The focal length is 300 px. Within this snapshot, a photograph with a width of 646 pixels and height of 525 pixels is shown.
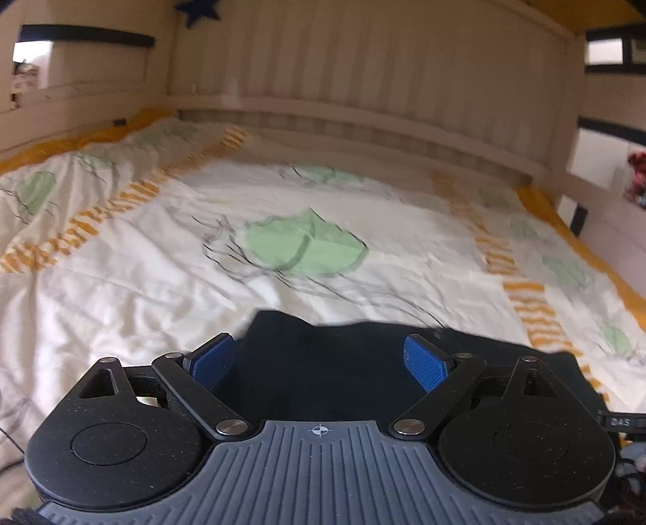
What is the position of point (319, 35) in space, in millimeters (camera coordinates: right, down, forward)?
(-2, -998, 1000)

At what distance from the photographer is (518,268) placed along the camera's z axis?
56.6 cm

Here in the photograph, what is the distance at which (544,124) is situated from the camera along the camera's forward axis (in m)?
1.013

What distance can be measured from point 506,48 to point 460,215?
3.137 feet

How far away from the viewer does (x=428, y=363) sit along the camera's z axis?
4.48 inches

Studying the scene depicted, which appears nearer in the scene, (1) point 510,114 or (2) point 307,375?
(2) point 307,375

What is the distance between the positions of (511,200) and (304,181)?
0.850m

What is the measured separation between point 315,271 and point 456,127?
1.090m

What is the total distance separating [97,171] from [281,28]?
98.2 cm

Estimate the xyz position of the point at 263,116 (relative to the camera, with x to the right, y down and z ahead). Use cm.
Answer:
(-24.7, -67.4, 119.4)

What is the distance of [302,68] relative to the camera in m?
1.083

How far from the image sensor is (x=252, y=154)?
1.069m

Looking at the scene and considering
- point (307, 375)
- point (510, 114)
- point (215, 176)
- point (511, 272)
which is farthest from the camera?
point (510, 114)

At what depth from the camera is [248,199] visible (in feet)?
2.138

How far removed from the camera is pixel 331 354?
266 millimetres

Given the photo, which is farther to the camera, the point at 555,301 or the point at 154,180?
the point at 154,180

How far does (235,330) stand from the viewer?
315 mm
